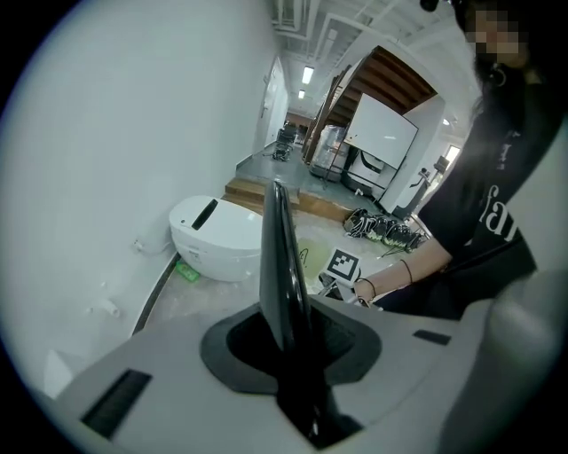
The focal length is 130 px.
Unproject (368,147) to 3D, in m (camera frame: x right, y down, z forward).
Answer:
(1.435, -1.397, 1.899)

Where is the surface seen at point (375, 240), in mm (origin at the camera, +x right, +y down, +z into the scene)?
(1521, 212, 2015)

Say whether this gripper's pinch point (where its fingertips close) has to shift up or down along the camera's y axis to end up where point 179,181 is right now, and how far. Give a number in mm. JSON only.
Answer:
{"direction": "up", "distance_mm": 395}

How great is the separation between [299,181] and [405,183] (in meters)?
1.953

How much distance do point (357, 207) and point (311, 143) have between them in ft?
7.454

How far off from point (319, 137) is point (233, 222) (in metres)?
3.431

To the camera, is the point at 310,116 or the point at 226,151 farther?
the point at 310,116

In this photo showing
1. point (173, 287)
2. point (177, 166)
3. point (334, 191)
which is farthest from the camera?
point (334, 191)

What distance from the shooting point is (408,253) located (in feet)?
7.089

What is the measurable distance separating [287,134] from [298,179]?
4.006m

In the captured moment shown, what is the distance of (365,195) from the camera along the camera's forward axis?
8.888 feet

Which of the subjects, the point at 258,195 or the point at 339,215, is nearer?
the point at 258,195

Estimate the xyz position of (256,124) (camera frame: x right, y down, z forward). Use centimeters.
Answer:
(-55.1, -199.9, 217.8)

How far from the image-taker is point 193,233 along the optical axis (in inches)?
24.81

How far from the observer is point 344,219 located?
2.115m

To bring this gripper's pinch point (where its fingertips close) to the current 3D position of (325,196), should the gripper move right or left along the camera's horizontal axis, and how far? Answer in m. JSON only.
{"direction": "right", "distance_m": 0.623}

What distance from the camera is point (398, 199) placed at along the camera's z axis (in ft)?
6.716

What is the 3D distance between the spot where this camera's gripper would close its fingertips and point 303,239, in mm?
1533

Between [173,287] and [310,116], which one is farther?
[310,116]

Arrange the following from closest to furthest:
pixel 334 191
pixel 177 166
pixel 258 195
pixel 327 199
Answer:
pixel 177 166, pixel 258 195, pixel 327 199, pixel 334 191

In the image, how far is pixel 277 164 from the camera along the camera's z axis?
9.036ft

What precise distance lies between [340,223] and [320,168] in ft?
4.308

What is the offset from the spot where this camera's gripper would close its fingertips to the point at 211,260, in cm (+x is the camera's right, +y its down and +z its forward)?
(-44.0, 13.5, 60.8)

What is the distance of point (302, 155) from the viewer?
4.188 m

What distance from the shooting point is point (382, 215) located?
204.5 centimetres

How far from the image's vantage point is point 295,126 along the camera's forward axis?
488.5cm

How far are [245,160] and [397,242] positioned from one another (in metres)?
3.171
